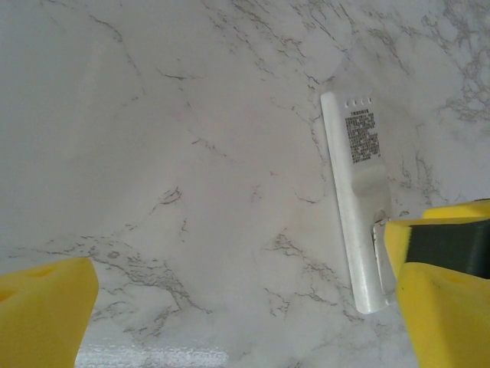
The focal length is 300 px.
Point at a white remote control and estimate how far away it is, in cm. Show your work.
Location: (351, 116)
Endpoints: (346, 91), (381, 307)
Apparent size = √((381 - 346)² + (307 - 91)²) = 219 px
Actual size ≈ 17.6 cm
Distance = focal length × actual size / apparent size = 300 × 17.6 / 219 = 24.1 cm
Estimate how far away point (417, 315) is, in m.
0.084
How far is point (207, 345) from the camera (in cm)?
19.1
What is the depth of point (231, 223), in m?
0.198
